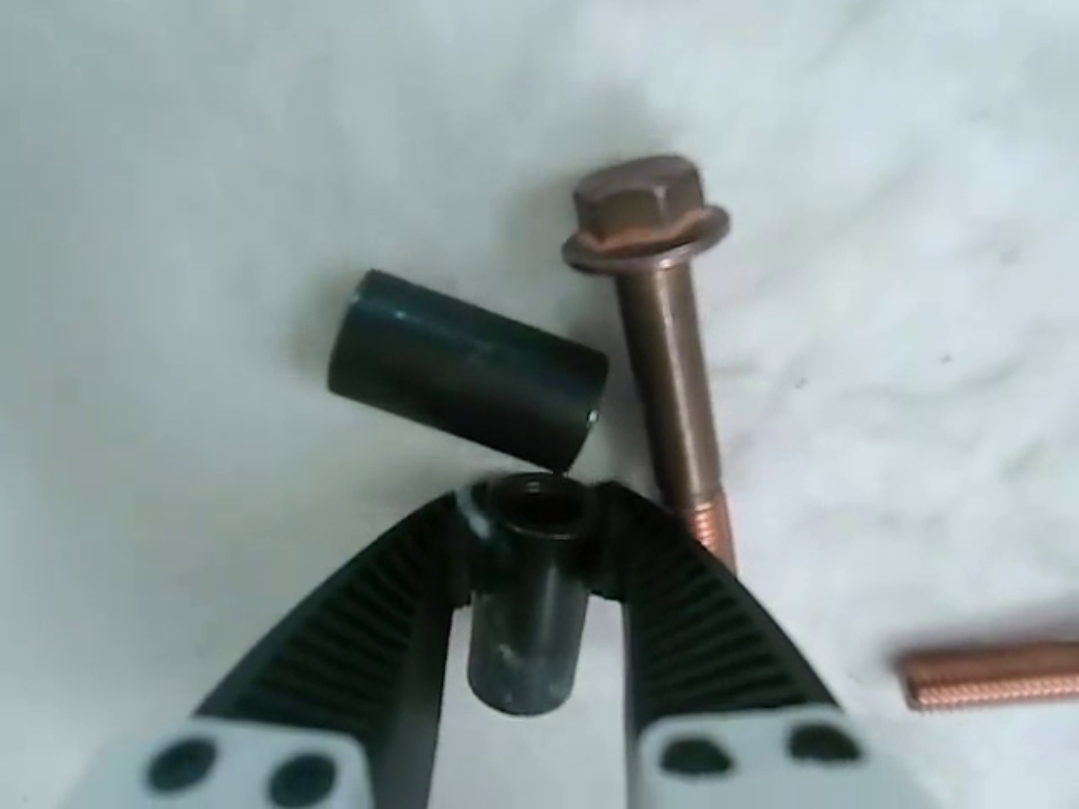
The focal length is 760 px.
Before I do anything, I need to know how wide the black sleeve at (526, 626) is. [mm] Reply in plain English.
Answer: I'd put it at 19 mm.
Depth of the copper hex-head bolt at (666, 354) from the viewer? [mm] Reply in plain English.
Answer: Maybe 108 mm.
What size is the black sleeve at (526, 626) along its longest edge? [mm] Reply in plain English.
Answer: About 41 mm.
